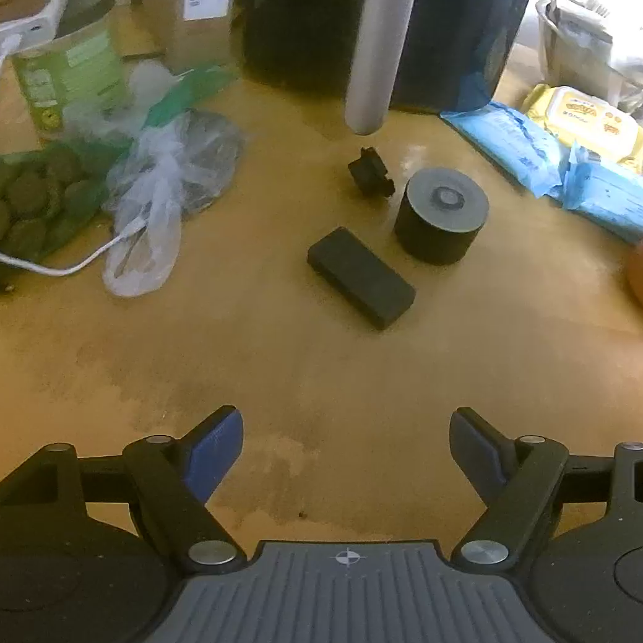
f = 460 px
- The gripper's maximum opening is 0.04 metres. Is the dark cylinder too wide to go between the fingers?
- Yes.
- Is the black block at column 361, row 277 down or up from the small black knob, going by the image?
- Down.
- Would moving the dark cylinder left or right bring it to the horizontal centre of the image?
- Left.
